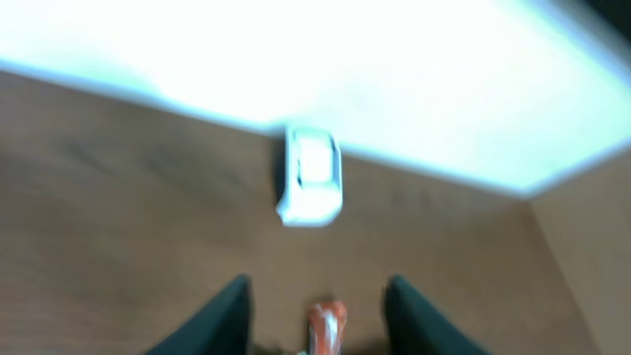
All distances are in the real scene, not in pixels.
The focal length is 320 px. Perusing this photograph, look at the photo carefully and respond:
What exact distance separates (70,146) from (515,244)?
90.0cm

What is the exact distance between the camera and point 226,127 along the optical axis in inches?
20.19

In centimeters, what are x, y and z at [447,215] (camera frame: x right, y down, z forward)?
(28.1, 8.2, 69.6)

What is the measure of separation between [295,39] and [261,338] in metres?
0.378

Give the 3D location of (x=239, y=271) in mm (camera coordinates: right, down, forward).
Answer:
(-102, 121, 414)

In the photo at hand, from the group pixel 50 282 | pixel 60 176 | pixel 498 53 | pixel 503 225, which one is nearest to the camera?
pixel 50 282

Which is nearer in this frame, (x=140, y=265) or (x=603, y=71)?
(x=140, y=265)

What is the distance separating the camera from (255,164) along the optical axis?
0.508 m

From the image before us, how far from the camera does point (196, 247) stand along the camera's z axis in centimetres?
40.3

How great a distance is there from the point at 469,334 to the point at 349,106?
0.454 metres

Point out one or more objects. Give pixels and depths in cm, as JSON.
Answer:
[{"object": "scanner", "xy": [311, 187], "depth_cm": 45.8}]

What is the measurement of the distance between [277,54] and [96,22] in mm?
211

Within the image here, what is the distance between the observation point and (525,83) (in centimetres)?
54.0

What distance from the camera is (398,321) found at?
0.259 ft

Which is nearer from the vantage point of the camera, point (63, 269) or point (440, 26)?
point (63, 269)

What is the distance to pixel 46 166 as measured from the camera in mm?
362

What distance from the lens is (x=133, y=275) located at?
0.354 metres

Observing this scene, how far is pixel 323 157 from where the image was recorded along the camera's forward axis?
48.3 cm
